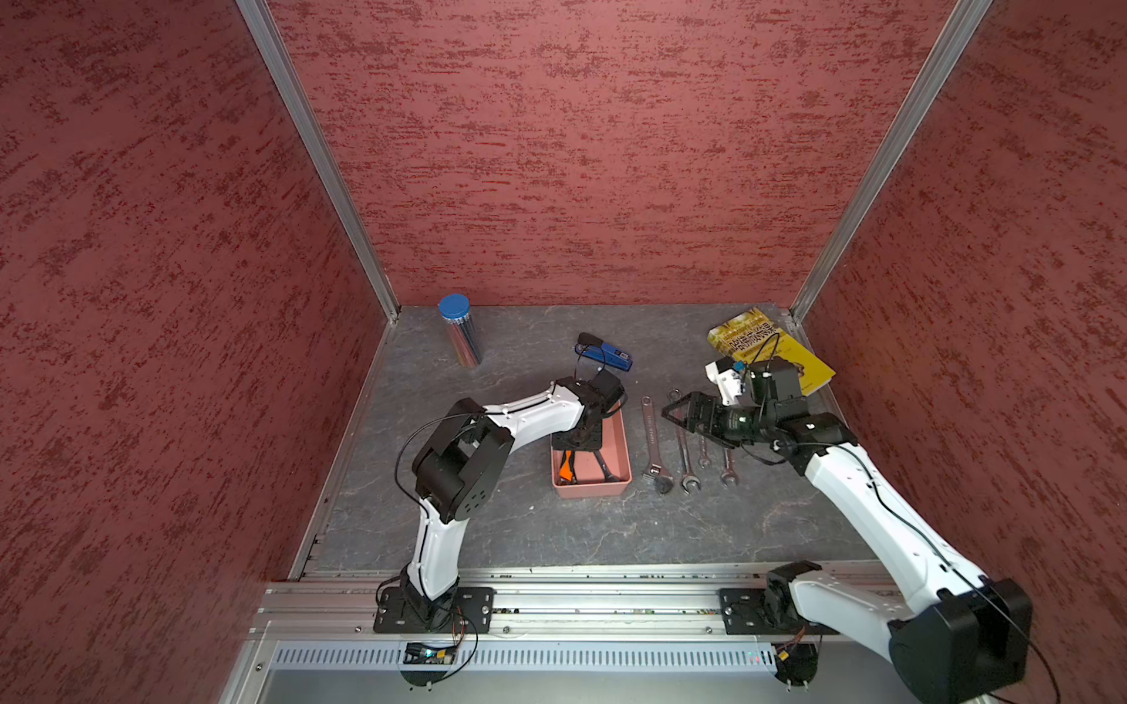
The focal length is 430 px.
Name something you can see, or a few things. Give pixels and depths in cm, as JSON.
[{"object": "long silver combination wrench", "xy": [656, 466], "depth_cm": 92.7}, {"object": "blue capped clear tube", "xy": [454, 308], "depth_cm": 95.4}, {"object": "aluminium front rail frame", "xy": [621, 638], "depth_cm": 73.5}, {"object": "blue stapler", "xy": [586, 344], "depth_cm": 112.4}]
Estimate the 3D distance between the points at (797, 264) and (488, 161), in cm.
84.0
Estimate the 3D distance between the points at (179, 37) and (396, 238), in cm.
51.9
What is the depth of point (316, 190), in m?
0.92
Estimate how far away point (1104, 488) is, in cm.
54.5
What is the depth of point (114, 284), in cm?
51.5
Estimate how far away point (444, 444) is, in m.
0.53
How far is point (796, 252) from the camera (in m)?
1.12
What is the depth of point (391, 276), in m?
1.18
